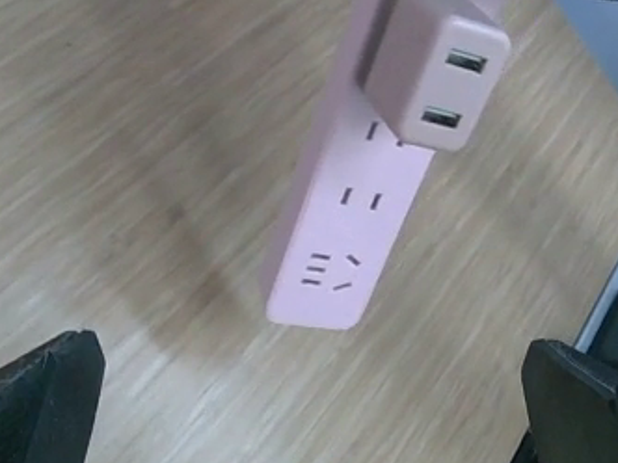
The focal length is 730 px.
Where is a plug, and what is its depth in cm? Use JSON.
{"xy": [440, 60], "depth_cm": 20.7}
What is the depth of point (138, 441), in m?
0.328
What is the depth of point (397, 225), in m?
0.291
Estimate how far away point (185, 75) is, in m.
0.386
